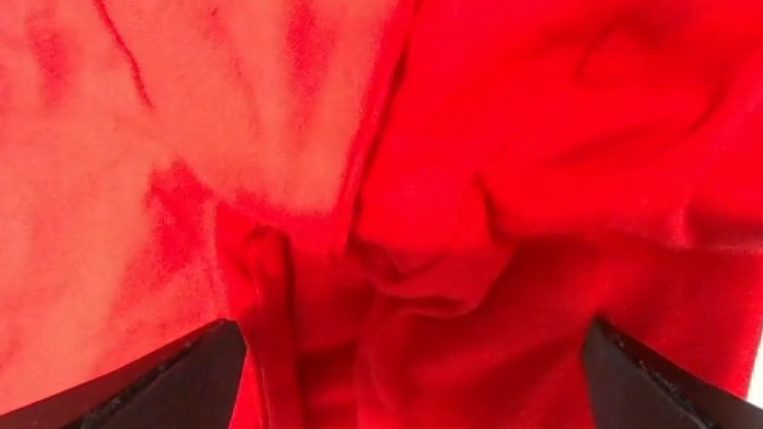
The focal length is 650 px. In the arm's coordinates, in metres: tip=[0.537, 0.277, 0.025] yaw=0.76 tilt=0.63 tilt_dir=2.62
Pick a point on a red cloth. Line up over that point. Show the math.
Red cloth: pixel (404, 117)
Going straight down, the gripper lands at: (413, 337)
Error right in the image: about -0.001 m
Error up in the image: about 0.050 m
Image right, in the arm's axes = (cos(yaw), sin(yaw)) = (cos(0.76), sin(0.76)) = (0.725, 0.689)
Image up, in the arm's axes = (-sin(yaw), cos(yaw)) = (-0.689, 0.725)
Move = error right * image right + error up * image up = -0.001 * (0.725, 0.689) + 0.050 * (-0.689, 0.725) = (-0.035, 0.036) m
Target = tip + move = (0.537, 0.277) + (-0.035, 0.036) = (0.502, 0.313) m
Length of the move = sqrt((-0.035)^2 + 0.036^2) = 0.050 m
Already lined up (within 0.02 m)? 0.050 >= 0.02, so no
